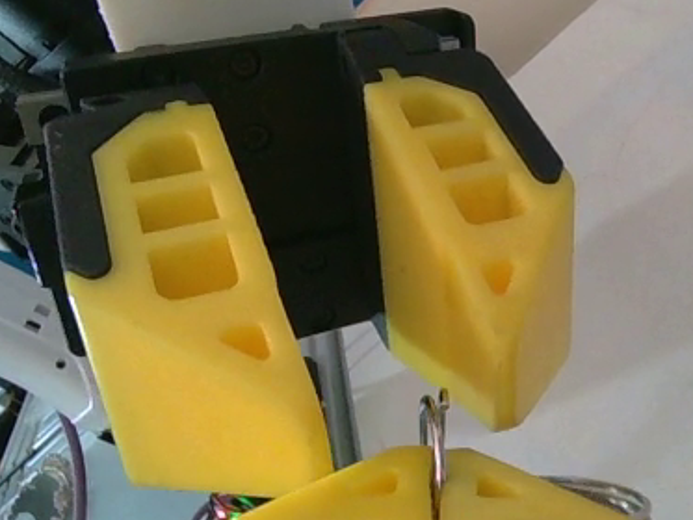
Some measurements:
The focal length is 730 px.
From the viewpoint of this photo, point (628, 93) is 0.513 m away.
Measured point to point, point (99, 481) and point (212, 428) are 0.743 m apart.
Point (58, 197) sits 0.111 m from the camera.
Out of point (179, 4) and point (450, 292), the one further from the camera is point (179, 4).
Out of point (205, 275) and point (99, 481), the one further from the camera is point (99, 481).
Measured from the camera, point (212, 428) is 0.096 m away.
